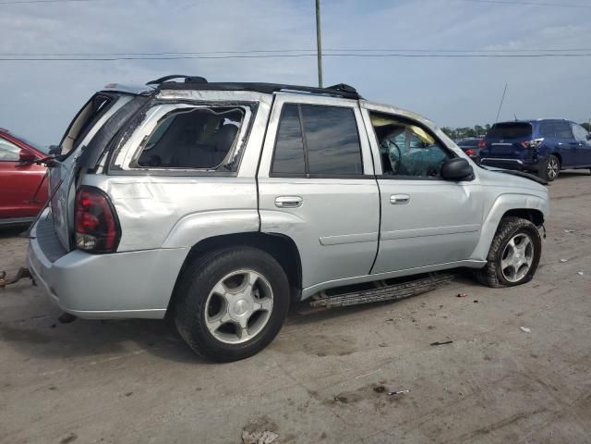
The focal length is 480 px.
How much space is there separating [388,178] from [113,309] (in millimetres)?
2173

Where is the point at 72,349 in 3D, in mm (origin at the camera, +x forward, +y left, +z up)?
(3422, 1574, -896)

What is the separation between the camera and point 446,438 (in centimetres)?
247

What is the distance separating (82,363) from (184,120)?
1778mm

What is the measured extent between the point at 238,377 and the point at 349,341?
912mm

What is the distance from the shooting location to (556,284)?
4.87m

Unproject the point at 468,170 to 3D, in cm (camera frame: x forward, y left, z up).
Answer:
(405, -145, 43)

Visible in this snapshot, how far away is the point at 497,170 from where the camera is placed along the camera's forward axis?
15.6 feet

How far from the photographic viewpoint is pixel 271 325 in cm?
328

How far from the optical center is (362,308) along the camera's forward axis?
4211 millimetres

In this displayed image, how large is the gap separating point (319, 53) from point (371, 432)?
61.0 feet

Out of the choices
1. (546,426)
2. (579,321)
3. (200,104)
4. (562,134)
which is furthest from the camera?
(562,134)

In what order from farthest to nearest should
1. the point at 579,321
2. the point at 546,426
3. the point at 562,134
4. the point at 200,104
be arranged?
the point at 562,134
the point at 579,321
the point at 200,104
the point at 546,426

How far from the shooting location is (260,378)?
302 cm

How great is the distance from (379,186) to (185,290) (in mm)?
1633

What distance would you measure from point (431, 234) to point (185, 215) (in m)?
2.08

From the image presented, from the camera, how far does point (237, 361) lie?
322 centimetres

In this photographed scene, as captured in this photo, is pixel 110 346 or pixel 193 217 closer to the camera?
pixel 193 217

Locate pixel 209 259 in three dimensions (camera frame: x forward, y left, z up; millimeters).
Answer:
(2986, 532, -230)

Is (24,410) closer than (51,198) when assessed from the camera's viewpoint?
Yes

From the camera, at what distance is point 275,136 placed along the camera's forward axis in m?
3.29

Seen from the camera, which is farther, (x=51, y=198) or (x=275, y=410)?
(x=51, y=198)

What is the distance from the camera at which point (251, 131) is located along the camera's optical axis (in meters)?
3.21
